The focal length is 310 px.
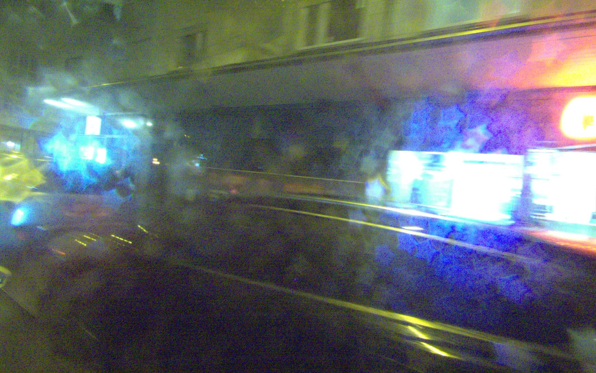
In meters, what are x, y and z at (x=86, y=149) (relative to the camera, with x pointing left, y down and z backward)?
(10.08, -2.06, -14.48)

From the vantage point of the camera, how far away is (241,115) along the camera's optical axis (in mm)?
8992

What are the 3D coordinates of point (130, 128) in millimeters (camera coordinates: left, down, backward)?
(6535, -2452, -11837)

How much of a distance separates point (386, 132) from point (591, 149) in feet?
11.4

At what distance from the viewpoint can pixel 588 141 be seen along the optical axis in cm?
491

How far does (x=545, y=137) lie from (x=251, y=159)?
10290mm

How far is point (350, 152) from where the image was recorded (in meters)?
7.17

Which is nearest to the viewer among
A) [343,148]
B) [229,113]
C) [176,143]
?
[343,148]

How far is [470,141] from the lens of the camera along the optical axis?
19.2ft

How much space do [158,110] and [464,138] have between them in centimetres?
979

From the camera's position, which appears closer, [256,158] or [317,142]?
[317,142]

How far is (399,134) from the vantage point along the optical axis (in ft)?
21.5

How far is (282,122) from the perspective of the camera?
26.8 feet

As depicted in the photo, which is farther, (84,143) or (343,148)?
(84,143)

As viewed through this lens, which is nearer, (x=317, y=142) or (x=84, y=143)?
(x=317, y=142)

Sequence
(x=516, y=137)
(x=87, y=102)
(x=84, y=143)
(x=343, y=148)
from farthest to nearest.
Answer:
(x=84, y=143) → (x=87, y=102) → (x=343, y=148) → (x=516, y=137)

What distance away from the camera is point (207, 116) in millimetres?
9806

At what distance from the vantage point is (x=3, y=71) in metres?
22.7

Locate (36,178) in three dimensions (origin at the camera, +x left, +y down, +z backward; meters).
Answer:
(3.40, -0.21, -3.96)

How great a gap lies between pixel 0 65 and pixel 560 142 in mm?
32685

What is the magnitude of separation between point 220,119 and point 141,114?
3.83m

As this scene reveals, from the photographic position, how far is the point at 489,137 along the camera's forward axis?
5719 mm

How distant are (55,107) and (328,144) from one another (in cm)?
1296
